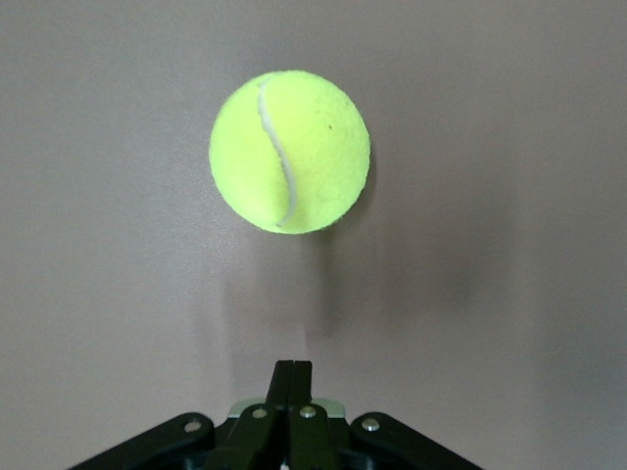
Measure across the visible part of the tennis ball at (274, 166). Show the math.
Actual size ≈ 6.1 cm
Endpoints: (233, 208), (346, 95)
Size in the image = √((346 − 233)² + (208 − 95)²) = 160 px
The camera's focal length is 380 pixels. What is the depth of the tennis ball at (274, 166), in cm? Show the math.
Distance = focal length × actual size ÷ size in the image = 380 × 6.1 ÷ 160 = 14.5 cm
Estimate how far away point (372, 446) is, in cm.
10.2
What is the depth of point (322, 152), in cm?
13.5
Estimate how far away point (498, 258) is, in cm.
20.7
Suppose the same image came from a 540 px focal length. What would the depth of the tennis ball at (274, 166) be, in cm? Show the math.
Distance = focal length × actual size ÷ size in the image = 540 × 6.1 ÷ 160 = 20.6 cm
